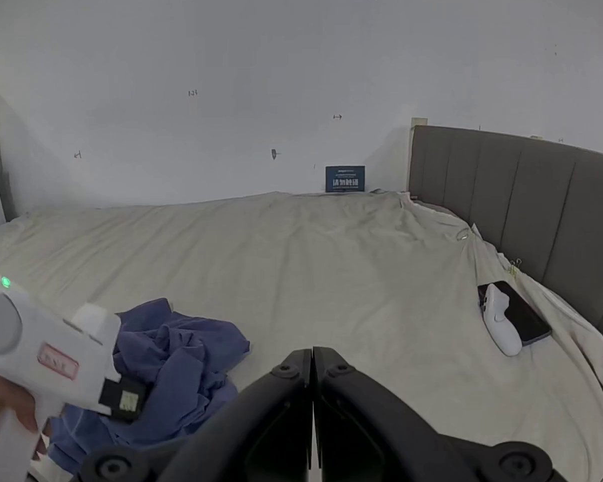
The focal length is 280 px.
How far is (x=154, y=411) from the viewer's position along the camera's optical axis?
24.2 centimetres

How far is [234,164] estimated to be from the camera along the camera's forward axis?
3.796ft

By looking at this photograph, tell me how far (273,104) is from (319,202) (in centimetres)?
45.6

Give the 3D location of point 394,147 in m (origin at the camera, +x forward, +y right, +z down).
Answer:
(1.169, 0.408, -0.415)

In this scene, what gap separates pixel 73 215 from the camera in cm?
100.1

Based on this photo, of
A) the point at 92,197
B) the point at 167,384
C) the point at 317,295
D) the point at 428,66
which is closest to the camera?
the point at 167,384

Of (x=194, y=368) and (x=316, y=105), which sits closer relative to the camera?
(x=194, y=368)

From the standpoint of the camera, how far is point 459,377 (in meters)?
0.320

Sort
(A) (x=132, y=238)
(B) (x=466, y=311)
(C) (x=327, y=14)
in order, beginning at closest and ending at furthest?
(B) (x=466, y=311) → (A) (x=132, y=238) → (C) (x=327, y=14)

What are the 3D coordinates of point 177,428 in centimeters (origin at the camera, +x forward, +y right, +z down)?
(24.7, -13.6, 20.3)

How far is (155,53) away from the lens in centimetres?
93.4

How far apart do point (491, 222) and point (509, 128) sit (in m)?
0.987

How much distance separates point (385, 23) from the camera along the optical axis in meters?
0.941

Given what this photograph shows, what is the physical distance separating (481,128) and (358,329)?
4.187 feet

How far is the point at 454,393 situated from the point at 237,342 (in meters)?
0.301

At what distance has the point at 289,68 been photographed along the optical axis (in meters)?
1.014

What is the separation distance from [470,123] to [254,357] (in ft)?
4.479

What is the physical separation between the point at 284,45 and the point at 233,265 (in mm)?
915

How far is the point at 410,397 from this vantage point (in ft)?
1.007

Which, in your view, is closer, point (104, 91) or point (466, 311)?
point (466, 311)

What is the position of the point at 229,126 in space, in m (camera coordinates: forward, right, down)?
(1.094, -0.301, -0.469)

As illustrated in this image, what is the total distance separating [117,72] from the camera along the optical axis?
94.3cm

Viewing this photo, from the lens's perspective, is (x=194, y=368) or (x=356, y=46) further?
(x=356, y=46)
